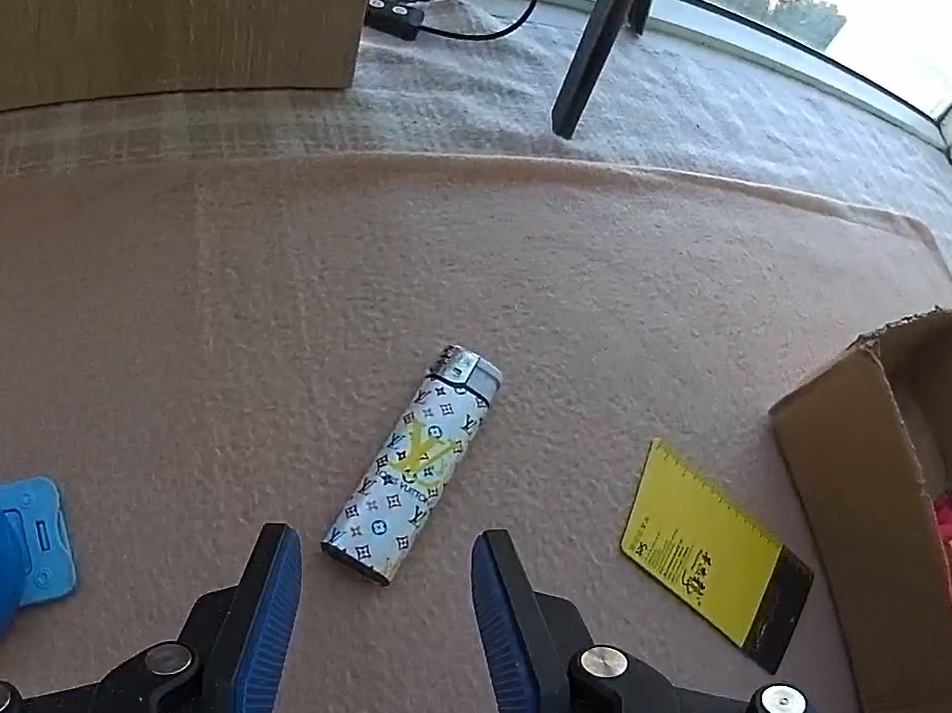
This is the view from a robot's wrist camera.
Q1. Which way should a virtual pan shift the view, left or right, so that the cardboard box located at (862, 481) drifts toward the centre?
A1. Right.

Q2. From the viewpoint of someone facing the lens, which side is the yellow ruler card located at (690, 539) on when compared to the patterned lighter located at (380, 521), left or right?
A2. Left.

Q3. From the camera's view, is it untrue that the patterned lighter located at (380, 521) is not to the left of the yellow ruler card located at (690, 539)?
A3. Yes.

